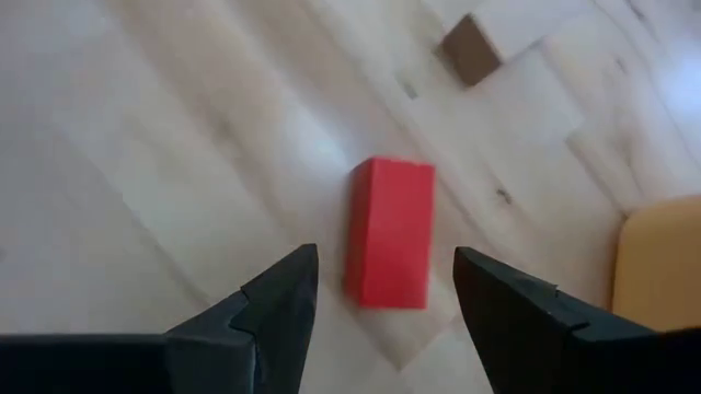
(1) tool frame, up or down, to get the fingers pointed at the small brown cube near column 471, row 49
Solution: To aim directly at the small brown cube near column 471, row 49, the end effector must shift, in its own frame, up.
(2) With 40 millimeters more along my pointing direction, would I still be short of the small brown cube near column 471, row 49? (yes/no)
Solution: yes
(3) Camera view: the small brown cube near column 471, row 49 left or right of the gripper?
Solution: In the photo, the small brown cube near column 471, row 49 is found to the right of the gripper.
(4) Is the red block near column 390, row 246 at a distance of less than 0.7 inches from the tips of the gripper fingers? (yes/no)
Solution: no
